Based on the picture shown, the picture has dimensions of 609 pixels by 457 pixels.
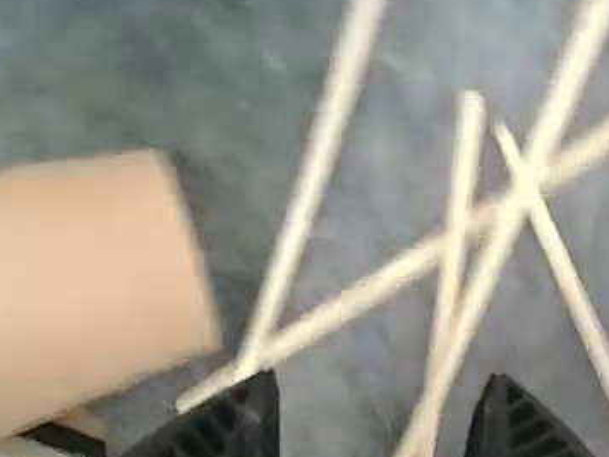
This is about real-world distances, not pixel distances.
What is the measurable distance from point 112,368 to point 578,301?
0.503 feet

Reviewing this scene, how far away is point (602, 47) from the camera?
234 mm

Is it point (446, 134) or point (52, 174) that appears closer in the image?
point (52, 174)

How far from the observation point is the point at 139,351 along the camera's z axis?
171mm

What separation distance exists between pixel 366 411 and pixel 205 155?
0.317ft

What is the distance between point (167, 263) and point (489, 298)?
4.65 inches

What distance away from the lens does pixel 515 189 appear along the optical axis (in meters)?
0.238

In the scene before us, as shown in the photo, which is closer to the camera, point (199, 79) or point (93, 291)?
point (93, 291)

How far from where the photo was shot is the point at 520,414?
12.1 cm

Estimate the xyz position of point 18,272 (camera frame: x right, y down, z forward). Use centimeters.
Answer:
(-5.8, 0.9, 15.7)

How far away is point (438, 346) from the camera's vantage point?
0.247 metres

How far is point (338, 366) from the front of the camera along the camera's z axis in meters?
0.243

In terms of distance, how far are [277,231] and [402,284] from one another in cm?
4.3

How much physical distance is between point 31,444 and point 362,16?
0.151m

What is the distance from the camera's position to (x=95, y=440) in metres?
0.230

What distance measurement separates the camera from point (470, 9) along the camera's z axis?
226mm

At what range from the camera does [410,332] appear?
0.244 metres

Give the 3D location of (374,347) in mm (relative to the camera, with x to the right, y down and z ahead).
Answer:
(22, 38, 243)

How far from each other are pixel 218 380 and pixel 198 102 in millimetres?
83

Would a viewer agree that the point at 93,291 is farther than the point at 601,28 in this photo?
No

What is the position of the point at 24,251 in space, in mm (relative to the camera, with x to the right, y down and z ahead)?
(-57, 5, 158)
